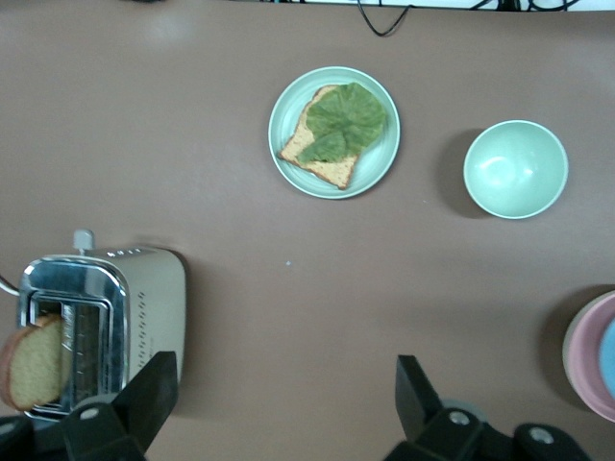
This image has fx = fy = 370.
Estimate the true distance between the surface at (306, 188) and the beige plate at pixel (569, 338). Answer in mm.
438
What's the depth of the beige plate at pixel (569, 338) in this frame? Answer in mm.
525
Which lies at the greater depth: the surface at (119, 245) or the surface at (577, 336)?
surface at (119, 245)
